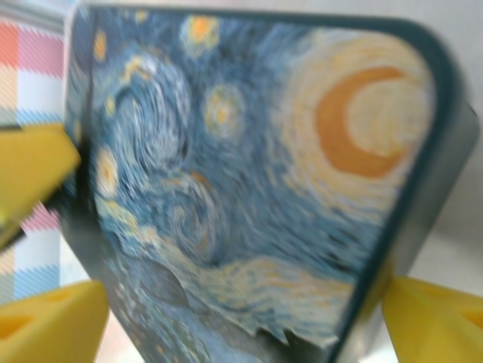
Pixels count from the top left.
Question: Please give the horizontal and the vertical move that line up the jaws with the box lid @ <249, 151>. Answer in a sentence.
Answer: Go 1 mm to the right and 47 mm up.

